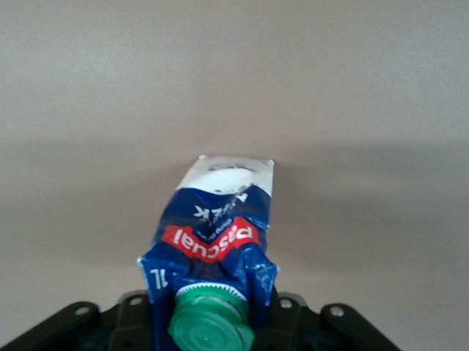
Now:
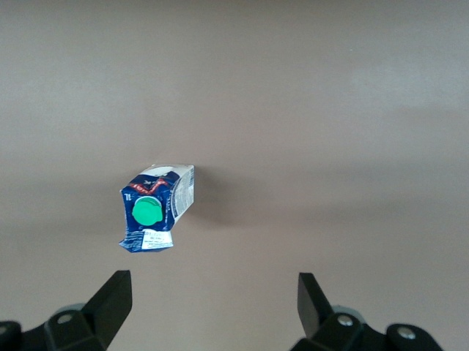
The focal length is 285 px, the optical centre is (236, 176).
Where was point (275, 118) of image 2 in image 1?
[439, 78]
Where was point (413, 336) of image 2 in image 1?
on the gripper
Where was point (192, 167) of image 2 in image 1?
[272, 164]
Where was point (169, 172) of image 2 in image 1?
[249, 187]
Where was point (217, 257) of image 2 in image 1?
hidden
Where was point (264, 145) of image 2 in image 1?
[406, 130]
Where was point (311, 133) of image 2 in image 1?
out of view
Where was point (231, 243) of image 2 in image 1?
[322, 292]
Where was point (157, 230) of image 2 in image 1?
out of view
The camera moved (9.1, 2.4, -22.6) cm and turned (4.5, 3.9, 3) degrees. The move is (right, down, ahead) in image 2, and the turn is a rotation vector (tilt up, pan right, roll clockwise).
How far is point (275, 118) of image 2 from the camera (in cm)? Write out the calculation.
Match in image 1: (439, 78)
Lens distortion: small
With the camera's turn undone = (439, 78) rotated by (-4.5, -3.9, -3) degrees = (402, 97)
Disparity in x = 402 - 275 = 127 px
Pixels from centre = 402 - 236 = 166 px
Depth = (focal length * move right - pixels from centre * move ahead) / disparity = (285 * 9.1 - 166 * (-22.6)) / 127 = (2593.5 - (-3751.6)) / 127 = 6345.1 / 127 = 50.0 cm
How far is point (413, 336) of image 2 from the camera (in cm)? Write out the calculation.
Match in image 1: it moves with the camera, so can't triangulate
Depth by eye ≈ 9.3 cm
